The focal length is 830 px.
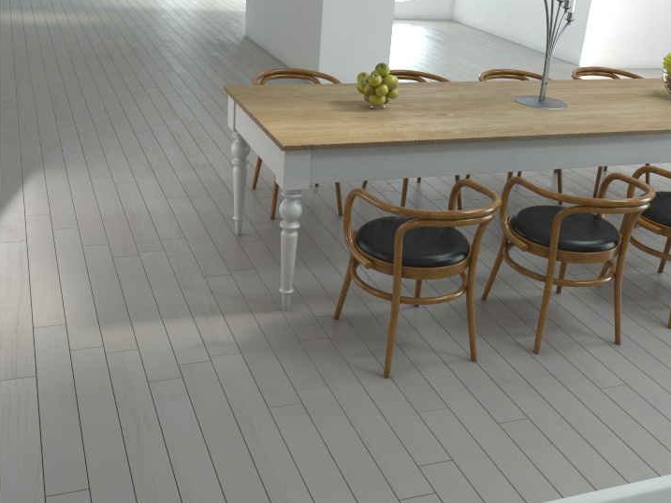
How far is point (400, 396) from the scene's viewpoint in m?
3.17

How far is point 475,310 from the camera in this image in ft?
12.7

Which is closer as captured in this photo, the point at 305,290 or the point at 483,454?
the point at 483,454

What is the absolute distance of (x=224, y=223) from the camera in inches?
181

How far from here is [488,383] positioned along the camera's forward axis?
330cm

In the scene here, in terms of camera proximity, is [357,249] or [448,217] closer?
[448,217]

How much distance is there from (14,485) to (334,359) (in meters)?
1.30

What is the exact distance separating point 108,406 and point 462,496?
4.21ft

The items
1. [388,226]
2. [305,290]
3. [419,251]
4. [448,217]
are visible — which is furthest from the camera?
[305,290]

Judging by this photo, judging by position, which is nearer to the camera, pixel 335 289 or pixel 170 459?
pixel 170 459

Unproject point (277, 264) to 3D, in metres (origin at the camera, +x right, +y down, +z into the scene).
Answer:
(-0.29, 0.06, 4.17)

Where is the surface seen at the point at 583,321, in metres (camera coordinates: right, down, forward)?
(1.14, 0.32, 3.84)

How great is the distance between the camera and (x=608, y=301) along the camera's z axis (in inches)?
159

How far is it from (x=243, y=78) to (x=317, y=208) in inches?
132

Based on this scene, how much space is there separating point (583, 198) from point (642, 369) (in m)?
0.81

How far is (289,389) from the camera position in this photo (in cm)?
317

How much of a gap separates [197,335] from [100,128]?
3.08 metres

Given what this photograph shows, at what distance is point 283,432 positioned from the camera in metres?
2.92

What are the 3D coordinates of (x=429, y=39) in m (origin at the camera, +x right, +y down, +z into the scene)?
(1.19, -2.70, 10.51)

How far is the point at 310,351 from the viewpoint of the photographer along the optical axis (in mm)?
3431

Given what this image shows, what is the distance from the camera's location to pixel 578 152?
3.91m

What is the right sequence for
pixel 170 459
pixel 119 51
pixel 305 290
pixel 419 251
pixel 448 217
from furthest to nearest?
pixel 119 51
pixel 305 290
pixel 419 251
pixel 448 217
pixel 170 459

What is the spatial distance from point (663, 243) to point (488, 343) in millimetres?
1755
